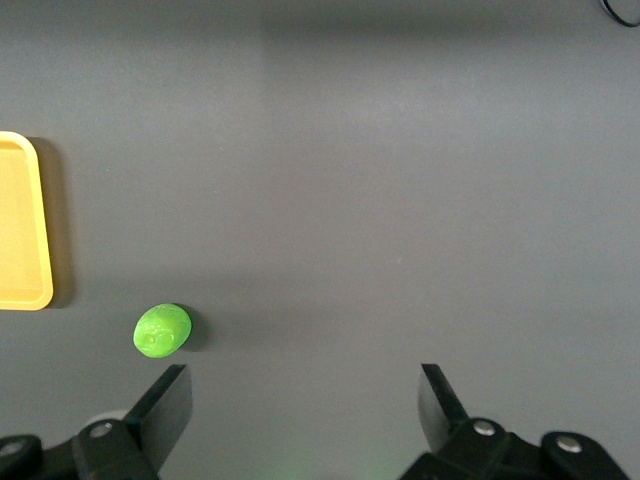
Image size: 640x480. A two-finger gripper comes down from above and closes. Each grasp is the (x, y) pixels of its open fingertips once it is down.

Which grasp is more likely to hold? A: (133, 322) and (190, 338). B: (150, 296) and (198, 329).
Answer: A

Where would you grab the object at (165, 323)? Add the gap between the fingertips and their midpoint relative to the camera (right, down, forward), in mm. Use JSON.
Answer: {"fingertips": [[139, 310], [184, 351]], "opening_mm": 90, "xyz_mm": [-241, 134, 578]}

